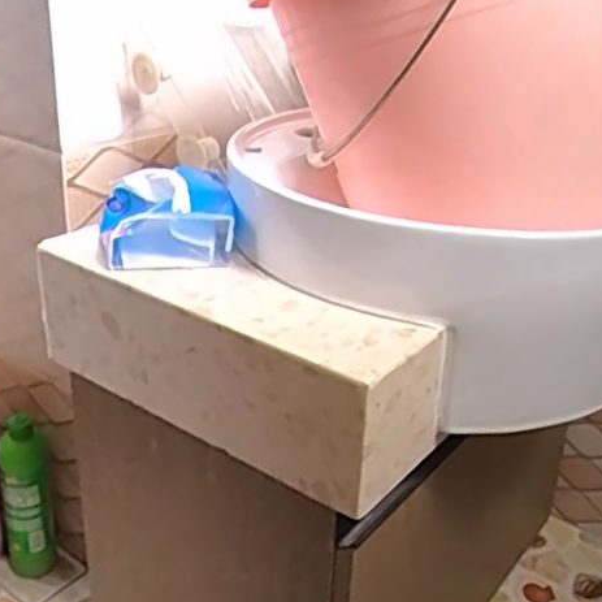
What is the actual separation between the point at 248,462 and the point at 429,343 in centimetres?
17.6

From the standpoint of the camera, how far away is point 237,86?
0.951 metres

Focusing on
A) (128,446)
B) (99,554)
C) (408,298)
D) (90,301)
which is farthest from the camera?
(99,554)

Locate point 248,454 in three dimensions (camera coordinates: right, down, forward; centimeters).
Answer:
(-4.2, 12.3, 65.1)

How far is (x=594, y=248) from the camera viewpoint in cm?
60.4

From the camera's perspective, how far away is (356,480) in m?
0.588

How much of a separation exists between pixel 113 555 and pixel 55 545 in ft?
0.873

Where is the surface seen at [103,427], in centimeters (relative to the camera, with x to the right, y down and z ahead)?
(-19.7, 12.6, 81.4)

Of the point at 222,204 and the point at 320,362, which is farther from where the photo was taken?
the point at 222,204

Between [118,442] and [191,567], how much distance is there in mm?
141

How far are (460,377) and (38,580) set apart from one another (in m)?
0.712

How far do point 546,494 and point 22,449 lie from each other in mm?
737

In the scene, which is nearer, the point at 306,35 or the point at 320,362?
the point at 320,362

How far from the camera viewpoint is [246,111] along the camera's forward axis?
0.942m

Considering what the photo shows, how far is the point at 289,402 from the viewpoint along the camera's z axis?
600 mm

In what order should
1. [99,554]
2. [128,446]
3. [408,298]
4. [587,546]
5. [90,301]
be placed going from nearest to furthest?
[408,298]
[90,301]
[128,446]
[99,554]
[587,546]

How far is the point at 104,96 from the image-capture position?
89.1 centimetres

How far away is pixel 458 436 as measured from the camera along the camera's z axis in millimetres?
676

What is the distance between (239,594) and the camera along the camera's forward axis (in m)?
0.752

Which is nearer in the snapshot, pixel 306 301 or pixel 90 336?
pixel 306 301

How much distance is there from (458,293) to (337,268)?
11.7 cm

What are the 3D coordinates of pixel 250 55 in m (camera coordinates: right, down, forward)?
(-0.064, -0.311, 1.010)

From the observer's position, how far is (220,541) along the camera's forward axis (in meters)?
0.750
